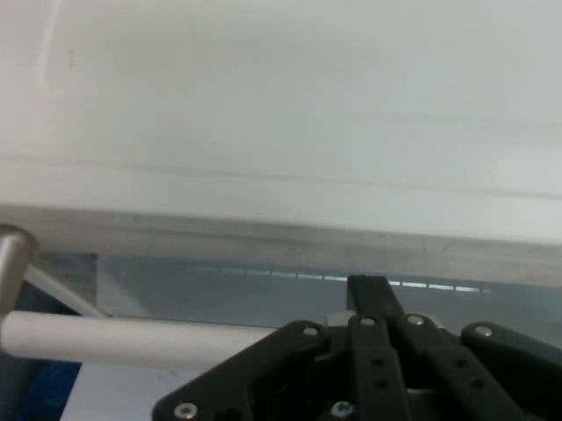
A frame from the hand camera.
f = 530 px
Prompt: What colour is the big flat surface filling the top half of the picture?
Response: It is white, with a slightly greyish tint.

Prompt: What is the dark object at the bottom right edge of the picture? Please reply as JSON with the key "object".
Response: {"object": "robot gripper"}

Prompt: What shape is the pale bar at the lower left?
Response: A long, straight cylinder.

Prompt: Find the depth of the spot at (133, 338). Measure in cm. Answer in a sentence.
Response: In camera coordinates, the spot at (133, 338) has a depth of 21.7 centimeters.

